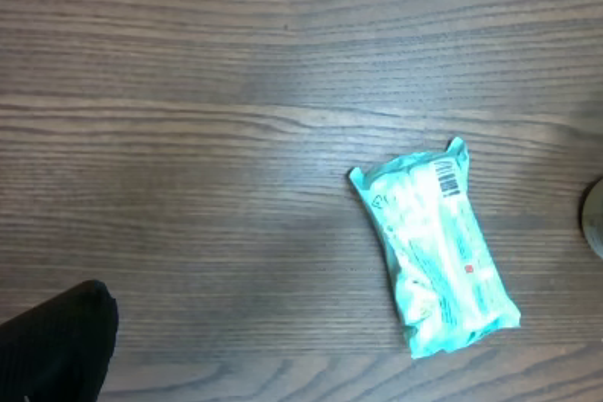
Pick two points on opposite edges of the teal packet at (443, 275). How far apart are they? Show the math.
Physical size ≈ 12.6 cm
Edge pixels: (405, 155), (466, 345)
Size in the image = √((466 − 405)² + (345 − 155)²) = 200 px
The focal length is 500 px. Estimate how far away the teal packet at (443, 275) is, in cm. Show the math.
Distance = focal length × physical size / size in the image = 500 × 12.6 / 200 = 31.5 cm
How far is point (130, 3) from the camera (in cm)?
31.1
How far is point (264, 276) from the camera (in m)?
0.316
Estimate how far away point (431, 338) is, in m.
0.305
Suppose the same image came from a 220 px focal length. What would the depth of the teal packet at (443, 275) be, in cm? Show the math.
Distance = focal length × physical size / size in the image = 220 × 12.6 / 200 = 13.9 cm
